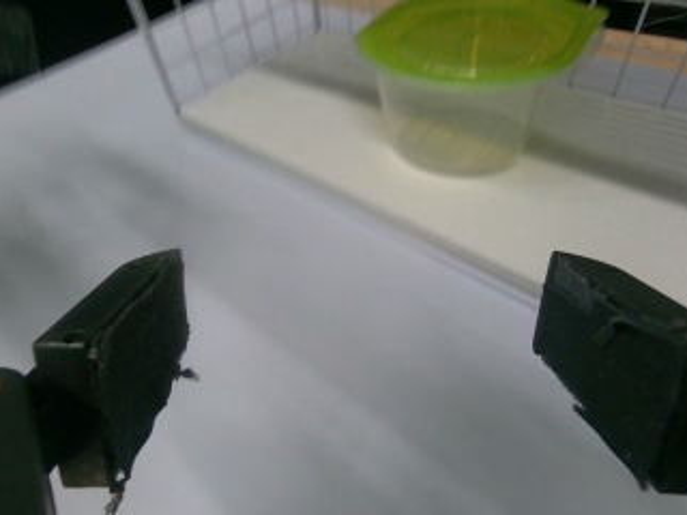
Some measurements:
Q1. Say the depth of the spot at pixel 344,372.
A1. 194 mm

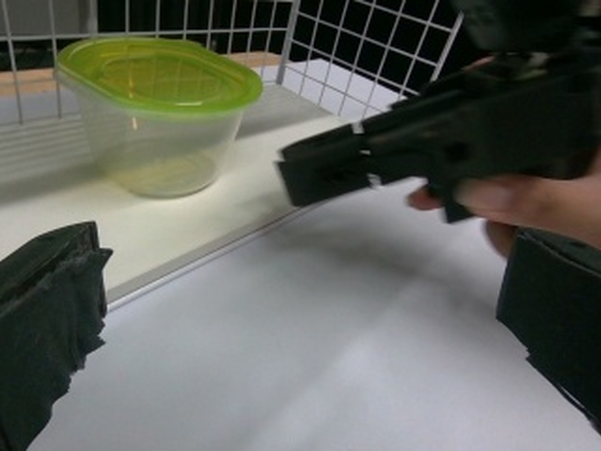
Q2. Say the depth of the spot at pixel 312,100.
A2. 429 mm

